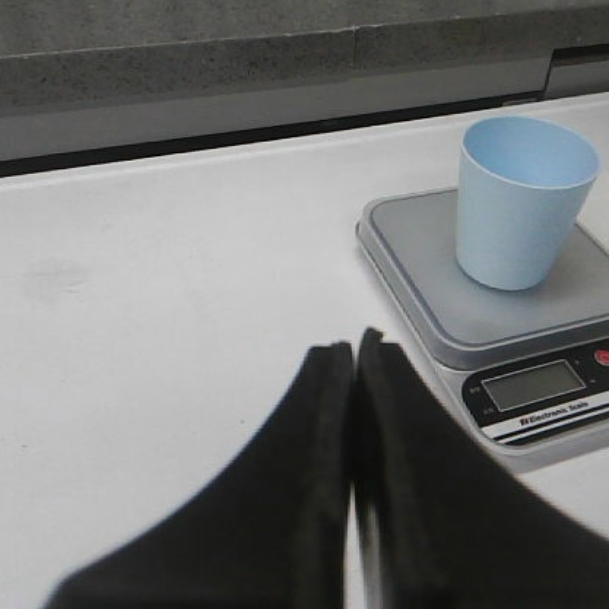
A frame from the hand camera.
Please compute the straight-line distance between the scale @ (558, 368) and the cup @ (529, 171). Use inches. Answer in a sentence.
It comes to 4.6 inches.

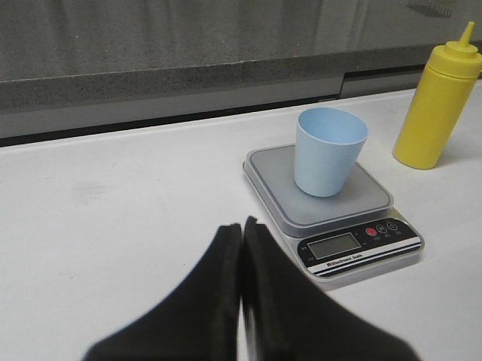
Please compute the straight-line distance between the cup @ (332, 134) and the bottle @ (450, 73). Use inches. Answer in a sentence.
It comes to 6.2 inches.

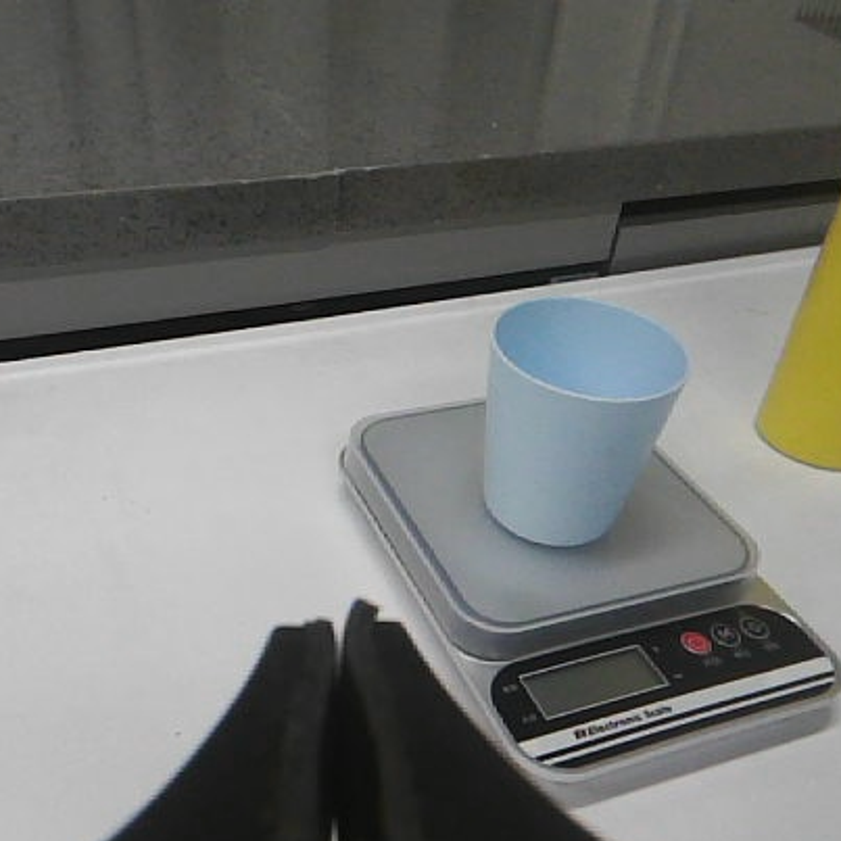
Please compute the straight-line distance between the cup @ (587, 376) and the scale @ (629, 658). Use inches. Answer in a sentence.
It comes to 4.6 inches.

